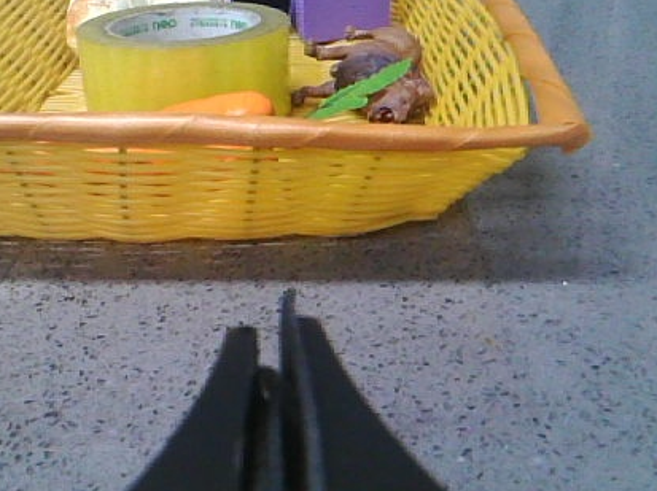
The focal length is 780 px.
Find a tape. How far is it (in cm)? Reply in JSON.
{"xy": [147, 59], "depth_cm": 36.3}
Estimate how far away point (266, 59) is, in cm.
38.2
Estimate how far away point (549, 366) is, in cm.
24.5
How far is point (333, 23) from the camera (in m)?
0.521
